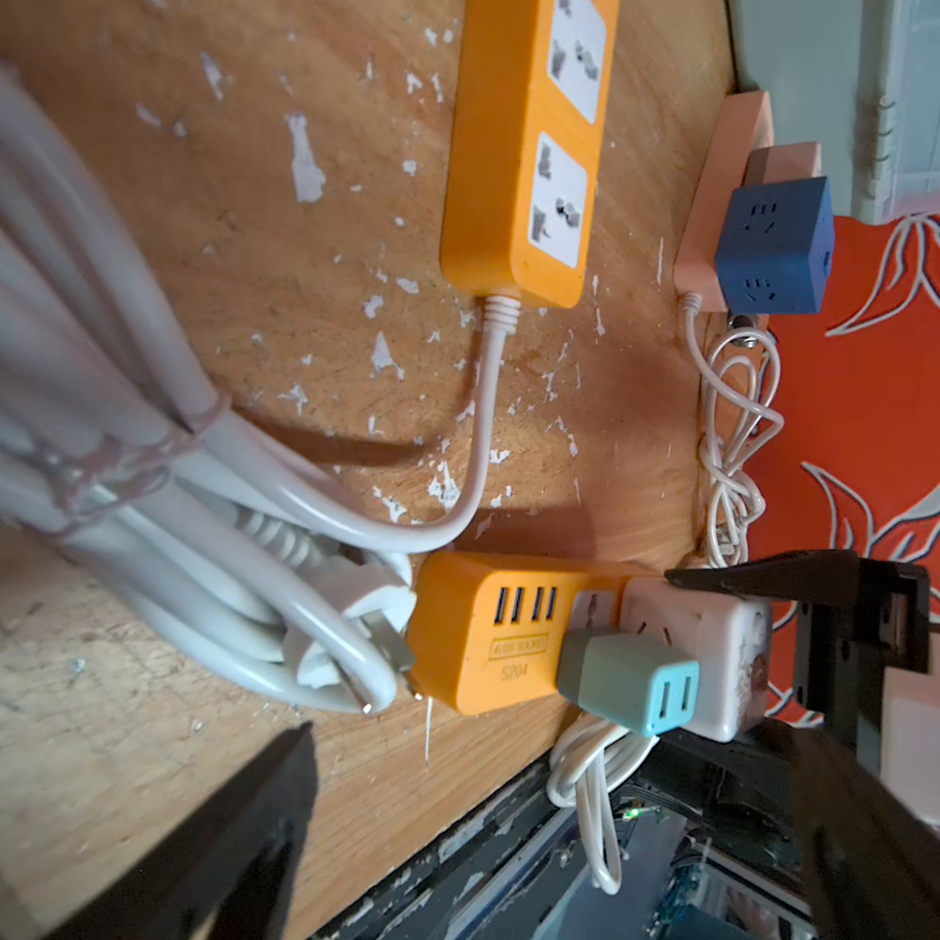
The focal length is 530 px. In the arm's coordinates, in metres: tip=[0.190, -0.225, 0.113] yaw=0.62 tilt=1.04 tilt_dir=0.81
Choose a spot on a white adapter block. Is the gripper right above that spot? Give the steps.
White adapter block: at (705, 652)
Going straight down, the gripper lands at: (351, 652)
Offset right in the image ~ 0.129 m
Offset up in the image ~ -0.062 m
Image right, in the arm's axes = (cos(yaw), sin(yaw)) = (cos(0.62), sin(0.62)) = (0.814, 0.581)
Image up, in the arm's axes = (-sin(yaw), cos(yaw)) = (-0.581, 0.814)
Move = offset right * image right + offset up * image up = 0.129 * (0.814, 0.581) + (-0.062) * (-0.581, 0.814) = (0.141, 0.024) m
New position = tip + move = (0.190, -0.225) + (0.141, 0.024) = (0.331, -0.201) m
Distance to move = sqrt(0.141**2 + 0.024**2) = 0.143 m
Lined up (within 0.02 m)? 0.143 >= 0.02, so no
